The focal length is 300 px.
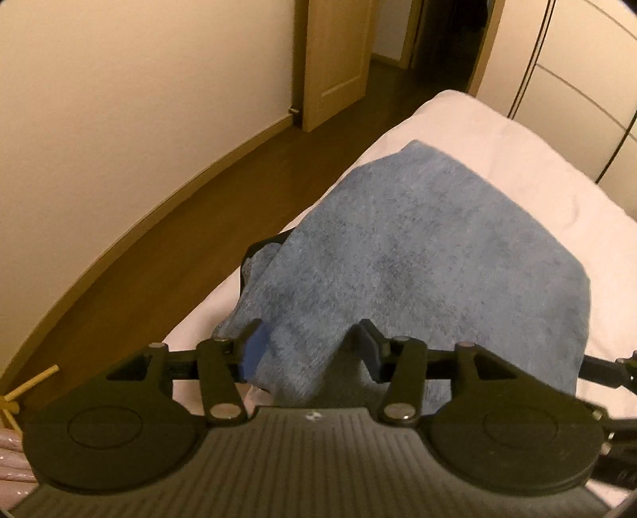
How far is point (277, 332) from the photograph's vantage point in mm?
147

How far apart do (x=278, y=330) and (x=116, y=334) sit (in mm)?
1101

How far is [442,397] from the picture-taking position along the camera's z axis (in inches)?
4.84

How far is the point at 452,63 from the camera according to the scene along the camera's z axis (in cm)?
283.6

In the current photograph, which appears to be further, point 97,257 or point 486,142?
point 97,257

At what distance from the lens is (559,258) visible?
182mm

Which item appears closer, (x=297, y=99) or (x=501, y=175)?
(x=501, y=175)

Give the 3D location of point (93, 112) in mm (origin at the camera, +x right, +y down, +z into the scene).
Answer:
(-727, -466, 687)

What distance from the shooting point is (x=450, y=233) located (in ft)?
0.590

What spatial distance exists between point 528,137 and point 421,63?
2.751 meters

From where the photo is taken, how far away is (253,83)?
128.5cm

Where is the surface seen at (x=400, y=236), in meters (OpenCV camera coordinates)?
(0.053, -0.011, 0.174)

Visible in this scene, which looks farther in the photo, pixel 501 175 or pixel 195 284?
pixel 195 284

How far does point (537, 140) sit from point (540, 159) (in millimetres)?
165

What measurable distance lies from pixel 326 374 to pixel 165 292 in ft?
3.577

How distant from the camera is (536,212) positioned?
1.741 ft

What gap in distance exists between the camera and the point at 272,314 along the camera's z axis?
5.95 inches
